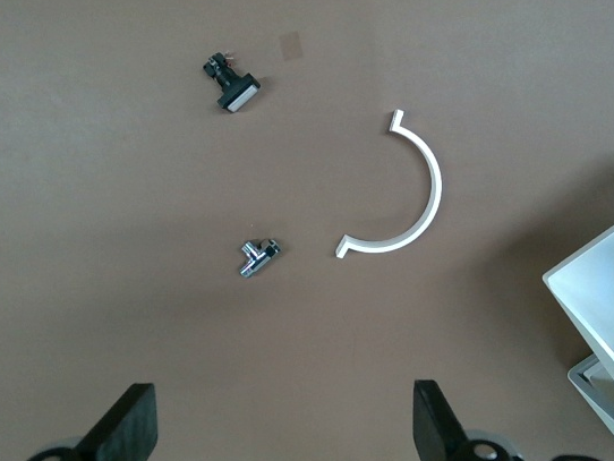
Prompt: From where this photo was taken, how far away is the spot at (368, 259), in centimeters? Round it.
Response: 57cm

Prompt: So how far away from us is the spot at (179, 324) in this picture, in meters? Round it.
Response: 0.60m

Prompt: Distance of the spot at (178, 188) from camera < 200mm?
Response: no

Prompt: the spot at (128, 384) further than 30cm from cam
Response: yes

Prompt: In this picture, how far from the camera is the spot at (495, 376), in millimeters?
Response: 603mm

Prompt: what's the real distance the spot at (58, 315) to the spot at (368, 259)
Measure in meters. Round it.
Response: 0.43m

